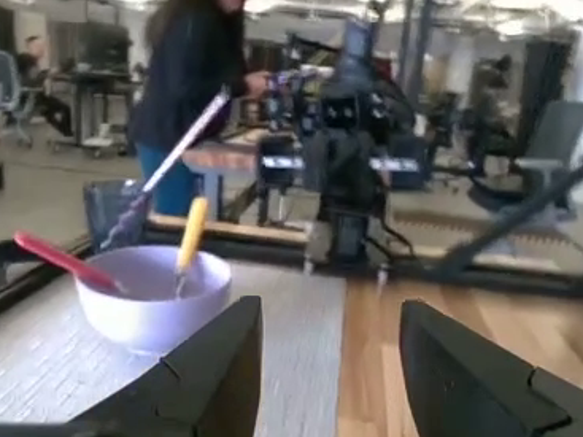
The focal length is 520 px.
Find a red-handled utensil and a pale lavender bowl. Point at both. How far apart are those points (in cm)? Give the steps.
Red-handled utensil: at (59, 262), depth ≈ 47.0 cm
Pale lavender bowl: at (148, 320), depth ≈ 45.4 cm
Gap across the image ≈ 10.0 cm
Depth gap = 47.0 − 45.4 = 1.6 cm
Straight-line distance = √(gap across the image² + depth gap²) = √(10.0² + 1.6²) = 10.1 cm
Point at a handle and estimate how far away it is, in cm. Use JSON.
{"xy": [197, 213], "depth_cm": 60.2}
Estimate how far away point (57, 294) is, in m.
0.624
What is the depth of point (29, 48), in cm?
440.0
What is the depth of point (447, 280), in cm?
76.2
